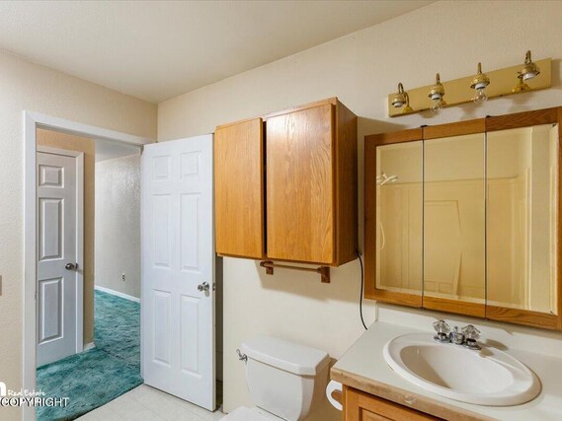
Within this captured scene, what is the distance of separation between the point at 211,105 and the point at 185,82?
257 mm

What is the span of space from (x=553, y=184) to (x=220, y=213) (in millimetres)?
1508

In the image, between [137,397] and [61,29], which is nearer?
[61,29]

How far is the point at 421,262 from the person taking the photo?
1.38m

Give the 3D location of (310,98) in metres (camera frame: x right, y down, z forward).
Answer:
(0.18, -0.68, 1.72)

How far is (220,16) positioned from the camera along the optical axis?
1428 mm

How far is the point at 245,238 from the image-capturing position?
1571 millimetres

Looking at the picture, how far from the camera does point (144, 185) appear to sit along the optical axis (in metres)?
2.36

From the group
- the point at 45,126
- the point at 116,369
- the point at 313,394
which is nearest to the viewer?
the point at 313,394

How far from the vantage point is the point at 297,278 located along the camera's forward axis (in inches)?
68.9

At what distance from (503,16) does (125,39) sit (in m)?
1.87

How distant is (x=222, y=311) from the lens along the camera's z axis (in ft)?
7.17

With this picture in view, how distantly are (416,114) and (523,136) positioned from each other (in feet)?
1.43

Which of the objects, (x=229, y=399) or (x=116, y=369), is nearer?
(x=229, y=399)

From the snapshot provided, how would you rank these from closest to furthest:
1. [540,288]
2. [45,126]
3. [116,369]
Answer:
1. [540,288]
2. [45,126]
3. [116,369]

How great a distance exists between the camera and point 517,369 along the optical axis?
1004 millimetres

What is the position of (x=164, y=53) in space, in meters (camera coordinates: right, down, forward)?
(-0.72, -0.97, 1.75)

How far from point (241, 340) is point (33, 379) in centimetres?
129

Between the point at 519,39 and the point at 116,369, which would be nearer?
the point at 519,39

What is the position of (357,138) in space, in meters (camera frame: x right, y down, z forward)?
(0.41, -0.39, 1.56)

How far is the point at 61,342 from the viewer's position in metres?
2.70

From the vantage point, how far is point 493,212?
1225 millimetres

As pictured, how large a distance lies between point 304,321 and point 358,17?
1691mm
